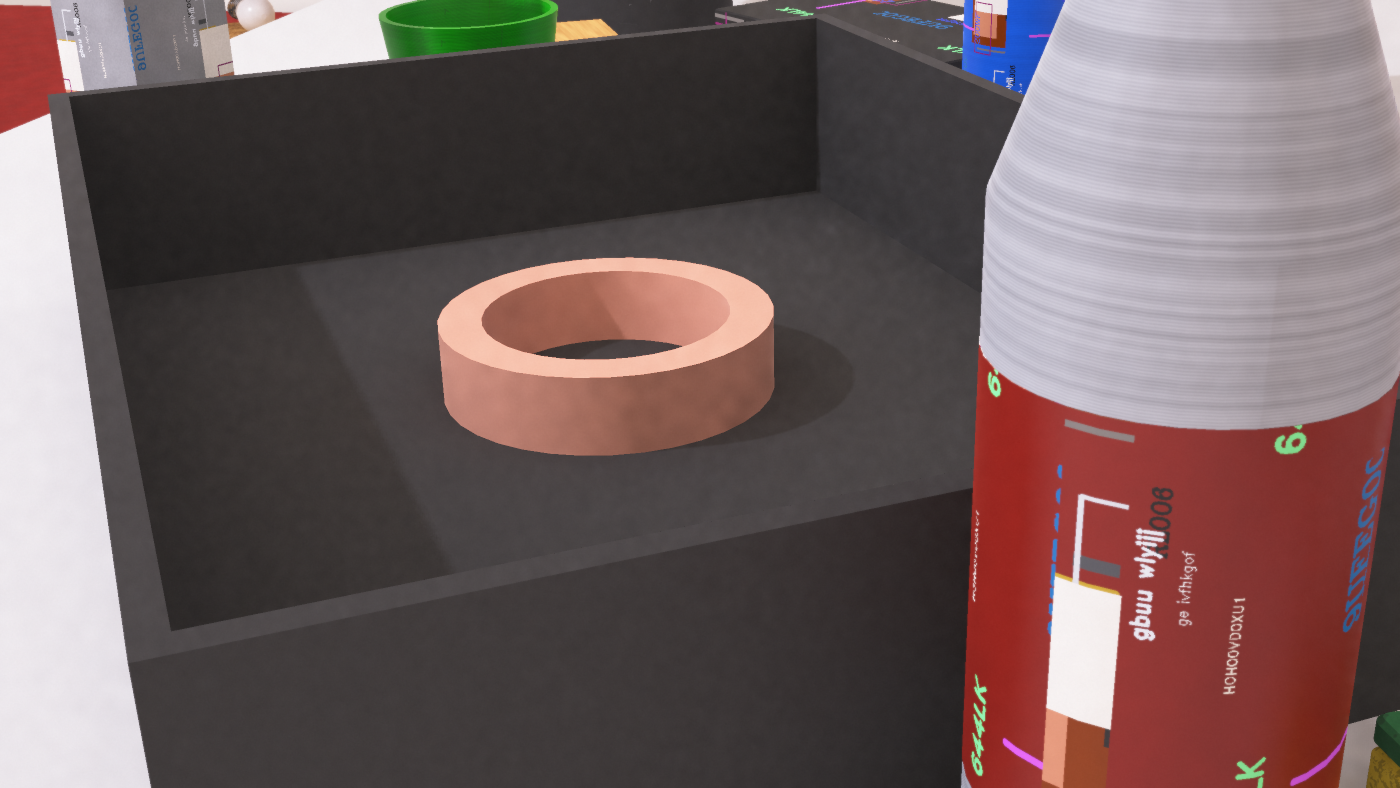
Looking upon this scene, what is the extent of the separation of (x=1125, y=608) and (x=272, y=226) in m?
0.464

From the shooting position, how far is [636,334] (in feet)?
1.854

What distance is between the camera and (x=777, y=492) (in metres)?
0.461

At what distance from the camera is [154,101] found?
607 mm

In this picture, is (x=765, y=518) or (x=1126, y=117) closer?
(x=1126, y=117)

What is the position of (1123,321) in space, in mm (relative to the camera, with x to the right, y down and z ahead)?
(56, -10, 225)

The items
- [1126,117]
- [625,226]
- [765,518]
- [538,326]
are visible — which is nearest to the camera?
[1126,117]

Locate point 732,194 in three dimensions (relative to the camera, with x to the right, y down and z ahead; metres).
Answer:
(0.013, -0.082, 0.702)

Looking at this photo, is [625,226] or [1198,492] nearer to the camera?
[1198,492]

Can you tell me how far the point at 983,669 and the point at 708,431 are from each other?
23.2 centimetres

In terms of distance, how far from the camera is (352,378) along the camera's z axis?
54.2cm

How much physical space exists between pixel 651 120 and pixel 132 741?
0.375 m

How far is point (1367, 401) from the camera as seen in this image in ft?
0.762

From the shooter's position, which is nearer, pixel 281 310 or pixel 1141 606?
pixel 1141 606

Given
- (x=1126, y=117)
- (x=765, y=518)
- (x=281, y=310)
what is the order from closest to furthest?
(x=1126, y=117), (x=765, y=518), (x=281, y=310)

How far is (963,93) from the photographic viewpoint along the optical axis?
585 mm

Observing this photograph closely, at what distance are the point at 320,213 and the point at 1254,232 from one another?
47.9 centimetres

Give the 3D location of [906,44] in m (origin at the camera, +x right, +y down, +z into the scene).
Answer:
(0.098, -0.166, 0.812)

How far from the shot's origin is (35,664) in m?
0.397

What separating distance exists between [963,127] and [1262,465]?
375 mm

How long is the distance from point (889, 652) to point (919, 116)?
346 mm

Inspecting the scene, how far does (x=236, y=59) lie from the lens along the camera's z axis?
0.998 m

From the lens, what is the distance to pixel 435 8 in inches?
29.43
